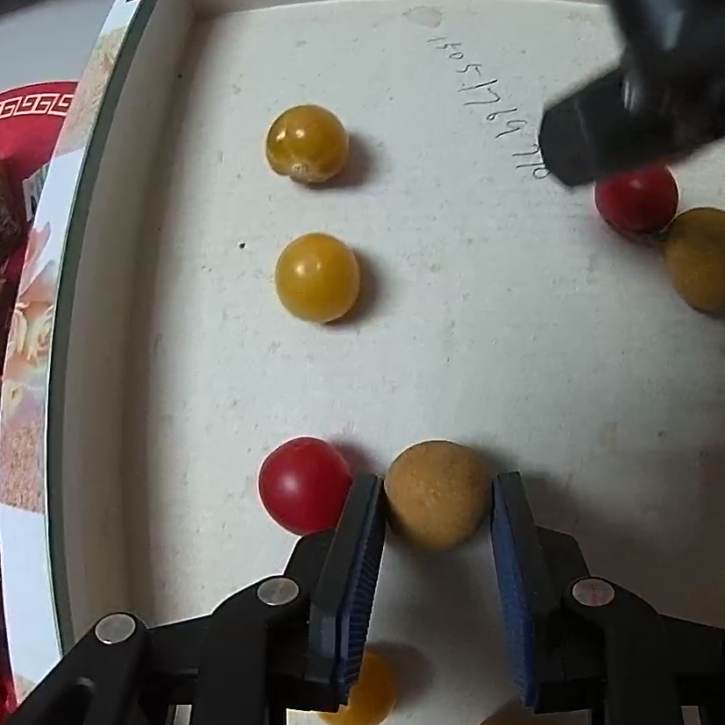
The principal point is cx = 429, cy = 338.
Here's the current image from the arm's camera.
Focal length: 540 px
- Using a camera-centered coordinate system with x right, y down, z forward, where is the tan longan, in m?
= [0.000, 0.030, 0.111]
